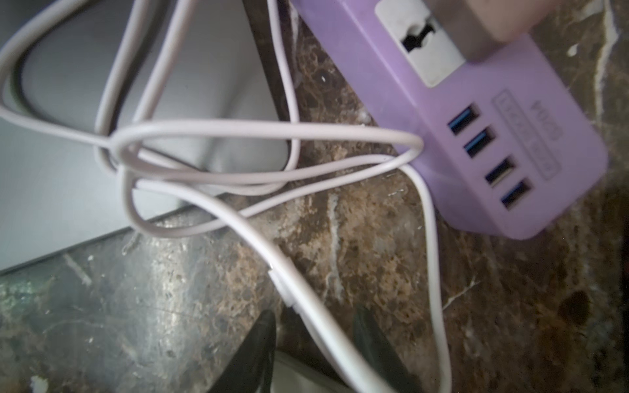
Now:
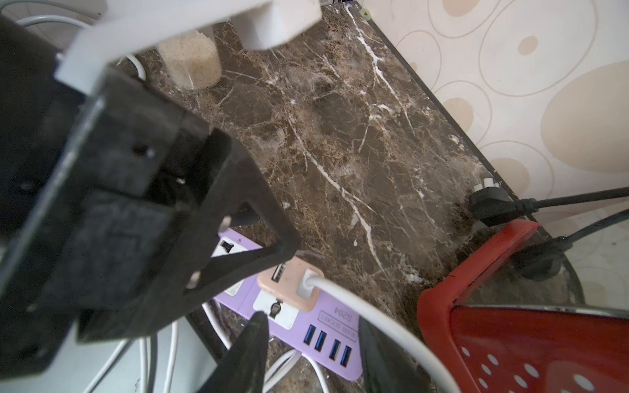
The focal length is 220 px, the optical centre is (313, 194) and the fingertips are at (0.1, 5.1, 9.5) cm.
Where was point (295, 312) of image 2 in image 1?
[455, 62]
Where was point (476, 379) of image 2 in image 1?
out of view
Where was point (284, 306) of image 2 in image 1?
[437, 37]
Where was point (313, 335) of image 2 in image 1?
[470, 125]
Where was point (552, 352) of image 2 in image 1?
out of view
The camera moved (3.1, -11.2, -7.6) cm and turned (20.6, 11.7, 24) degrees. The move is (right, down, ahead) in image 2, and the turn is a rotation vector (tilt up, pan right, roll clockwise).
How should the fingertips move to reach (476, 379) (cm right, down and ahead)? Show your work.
In image 1: out of view, so can't triangulate
Depth by eye ≈ 16.4 cm
Right of the camera ≈ 12.2 cm
Down from the camera ≈ 12.9 cm
Offset = (right, down, depth) - fingertips = (12.2, 12.9, 16.4) - (0.1, 5.1, 9.5) = (12.1, 7.8, 6.9) cm
If I closed now, would that point be between the fingertips? no
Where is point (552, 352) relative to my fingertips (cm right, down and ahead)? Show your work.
In image 1: out of view, so can't triangulate
Depth by eye ≈ 11.3 cm
Right of the camera ≈ 12.3 cm
Down from the camera ≈ 7.6 cm
Offset = (right, down, depth) - fingertips = (12.3, 7.6, 11.3) - (0.1, 5.1, 9.5) = (12.2, 2.5, 1.8) cm
If I closed now, would that point be between the fingertips? no
